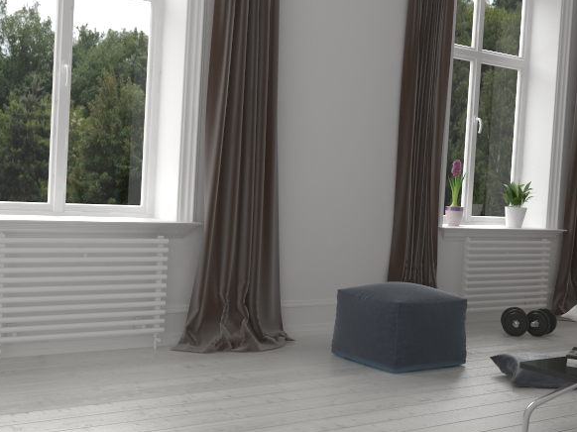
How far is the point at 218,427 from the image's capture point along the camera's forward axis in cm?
333

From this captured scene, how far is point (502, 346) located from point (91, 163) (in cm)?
266

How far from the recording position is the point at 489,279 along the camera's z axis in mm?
6313

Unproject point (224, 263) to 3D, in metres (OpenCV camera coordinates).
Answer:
(-0.35, 0.26, 4.88)

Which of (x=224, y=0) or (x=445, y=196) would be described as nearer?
(x=224, y=0)

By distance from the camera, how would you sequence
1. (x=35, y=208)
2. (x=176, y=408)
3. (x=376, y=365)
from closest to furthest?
(x=176, y=408) < (x=376, y=365) < (x=35, y=208)

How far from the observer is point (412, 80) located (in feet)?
18.6

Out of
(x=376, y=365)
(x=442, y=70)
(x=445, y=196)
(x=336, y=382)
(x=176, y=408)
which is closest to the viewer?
(x=176, y=408)

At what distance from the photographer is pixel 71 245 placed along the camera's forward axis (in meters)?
4.54

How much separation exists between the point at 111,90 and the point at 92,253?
969 millimetres

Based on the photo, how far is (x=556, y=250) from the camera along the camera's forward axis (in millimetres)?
6722

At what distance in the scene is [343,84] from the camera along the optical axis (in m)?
5.44

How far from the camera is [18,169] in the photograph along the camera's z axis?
186 inches

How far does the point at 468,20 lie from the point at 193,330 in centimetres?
327

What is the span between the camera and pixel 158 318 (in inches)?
187

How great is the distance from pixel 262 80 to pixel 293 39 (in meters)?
0.44

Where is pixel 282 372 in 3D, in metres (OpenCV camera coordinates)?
(-0.03, 0.77, 4.33)

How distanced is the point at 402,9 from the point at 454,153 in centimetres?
132

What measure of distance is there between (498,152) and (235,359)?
317cm

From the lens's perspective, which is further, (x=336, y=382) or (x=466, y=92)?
(x=466, y=92)

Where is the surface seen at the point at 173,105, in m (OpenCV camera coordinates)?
(-0.64, -0.62, 4.96)

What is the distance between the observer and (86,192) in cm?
494

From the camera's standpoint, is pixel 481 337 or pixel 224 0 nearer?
pixel 224 0
